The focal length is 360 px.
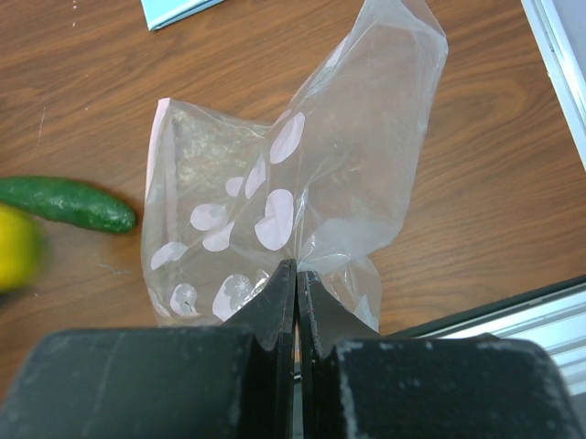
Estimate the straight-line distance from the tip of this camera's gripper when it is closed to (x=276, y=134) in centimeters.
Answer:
23.1

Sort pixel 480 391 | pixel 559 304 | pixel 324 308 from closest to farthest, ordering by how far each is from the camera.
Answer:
1. pixel 480 391
2. pixel 324 308
3. pixel 559 304

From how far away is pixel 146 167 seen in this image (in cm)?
39.0

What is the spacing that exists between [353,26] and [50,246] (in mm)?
400

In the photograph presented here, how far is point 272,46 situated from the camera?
375 millimetres

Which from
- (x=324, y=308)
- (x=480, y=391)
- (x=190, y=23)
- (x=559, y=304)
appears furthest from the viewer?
(x=190, y=23)

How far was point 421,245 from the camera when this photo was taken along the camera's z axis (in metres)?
0.36

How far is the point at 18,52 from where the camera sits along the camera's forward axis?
0.41 m

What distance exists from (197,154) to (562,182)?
35.9 centimetres

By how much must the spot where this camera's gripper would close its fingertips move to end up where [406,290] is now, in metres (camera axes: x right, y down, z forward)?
(0.107, 0.047, 0.210)

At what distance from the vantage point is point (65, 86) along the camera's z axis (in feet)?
1.32

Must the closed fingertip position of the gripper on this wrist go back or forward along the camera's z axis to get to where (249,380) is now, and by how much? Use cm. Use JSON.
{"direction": "back", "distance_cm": 11.0}

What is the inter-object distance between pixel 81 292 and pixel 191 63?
0.919ft

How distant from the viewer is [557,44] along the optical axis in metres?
0.35

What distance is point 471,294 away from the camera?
1.155 ft

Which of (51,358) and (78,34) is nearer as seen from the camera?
(51,358)

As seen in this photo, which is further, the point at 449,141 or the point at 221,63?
the point at 221,63

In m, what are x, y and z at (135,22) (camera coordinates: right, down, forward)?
(-0.182, -0.224, 0.393)

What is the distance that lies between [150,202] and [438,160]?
29.4 centimetres

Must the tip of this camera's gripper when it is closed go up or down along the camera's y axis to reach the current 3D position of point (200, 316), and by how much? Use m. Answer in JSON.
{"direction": "down", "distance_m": 0.073}

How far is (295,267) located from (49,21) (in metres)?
0.46

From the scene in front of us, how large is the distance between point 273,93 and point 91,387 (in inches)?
14.80

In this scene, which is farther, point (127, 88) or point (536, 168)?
point (127, 88)

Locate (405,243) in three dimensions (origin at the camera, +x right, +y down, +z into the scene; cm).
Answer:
(10.5, 1.8, 35.9)

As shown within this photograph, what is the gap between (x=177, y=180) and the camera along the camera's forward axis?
36.6cm

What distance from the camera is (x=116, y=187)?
39.4cm

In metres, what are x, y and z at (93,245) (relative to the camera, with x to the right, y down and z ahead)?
(-0.230, 0.023, 0.397)
